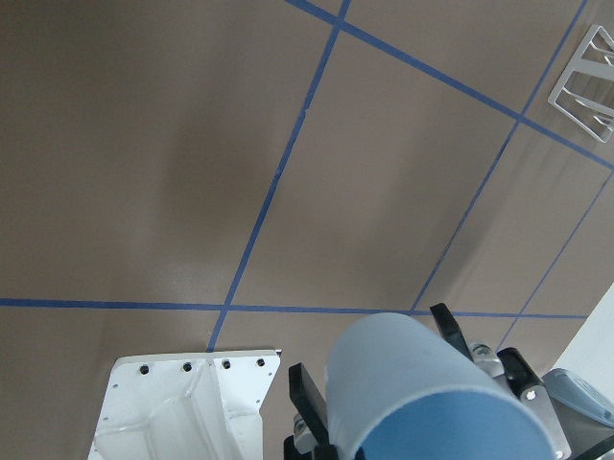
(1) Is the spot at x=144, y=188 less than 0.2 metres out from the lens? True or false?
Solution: False.
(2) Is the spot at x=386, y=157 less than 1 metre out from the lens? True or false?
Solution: True.
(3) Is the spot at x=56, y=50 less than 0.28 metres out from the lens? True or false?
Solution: False.
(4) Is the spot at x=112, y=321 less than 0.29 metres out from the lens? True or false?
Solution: False.
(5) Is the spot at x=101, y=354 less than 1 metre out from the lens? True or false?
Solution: True.
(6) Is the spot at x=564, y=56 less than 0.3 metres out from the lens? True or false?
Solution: False.
